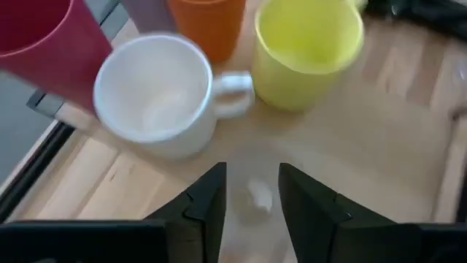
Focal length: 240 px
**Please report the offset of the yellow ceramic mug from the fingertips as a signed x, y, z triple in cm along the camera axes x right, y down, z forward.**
6.0, -11.7, 11.3

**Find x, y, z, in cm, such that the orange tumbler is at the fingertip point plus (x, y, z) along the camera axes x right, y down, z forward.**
-3.2, -11.5, 8.7

